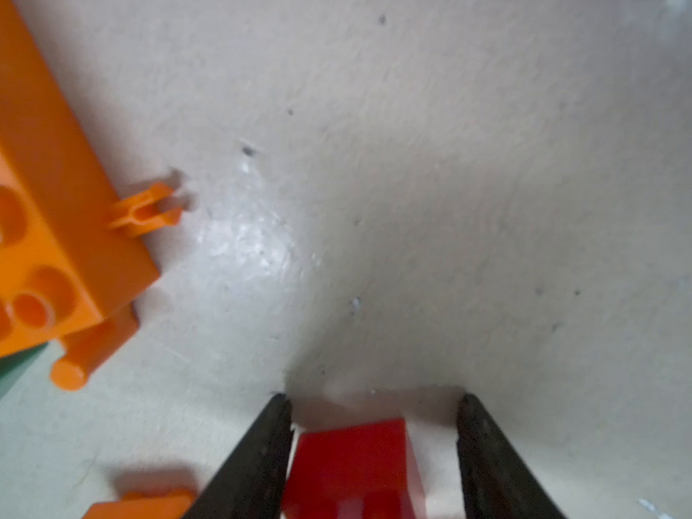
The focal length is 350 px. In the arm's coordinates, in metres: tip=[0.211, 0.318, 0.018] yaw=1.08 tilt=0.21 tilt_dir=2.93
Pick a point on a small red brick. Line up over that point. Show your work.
Small red brick: at (349, 474)
Where the gripper would land: (370, 425)
Error right in the image ≈ -0.004 m
Error up in the image ≈ -0.005 m
Image right, in the arm's axes = (cos(yaw), sin(yaw)) = (cos(1.08), sin(1.08)) = (0.471, 0.882)
Image up, in the arm's axes = (-sin(yaw), cos(yaw)) = (-0.882, 0.471)
Move = error right × image right + error up × image up = -0.004 × (0.471, 0.882) + (-0.005) × (-0.882, 0.471) = (0.003, -0.006) m
New position = tip + move = (0.211, 0.318) + (0.003, -0.006) = (0.214, 0.312) m
Distance to move = √(0.003² + (-0.006)²) = 0.007 m
Lined up before moving (within 0.02 m)? 0.007 < 0.02, so yes
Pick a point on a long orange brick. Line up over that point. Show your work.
Long orange brick: at (5, 176)
Where the gripper would land: (370, 425)
Error right in the image ≈ -0.069 m
Error up in the image ≈ 0.065 m
Image right, in the arm's axes = (cos(yaw), sin(yaw)) = (cos(1.08), sin(1.08)) = (0.471, 0.882)
Image up, in the arm's axes = (-sin(yaw), cos(yaw)) = (-0.882, 0.471)
Move = error right × image right + error up × image up = -0.069 × (0.471, 0.882) + 0.065 × (-0.882, 0.471) = (-0.090, -0.030) m
New position = tip + move = (0.211, 0.318) + (-0.090, -0.030) = (0.121, 0.288) m
Distance to move = √((-0.090)² + (-0.030)²) = 0.095 m
Lined up before moving (within 0.02 m)? 0.095 ≥ 0.02, so no
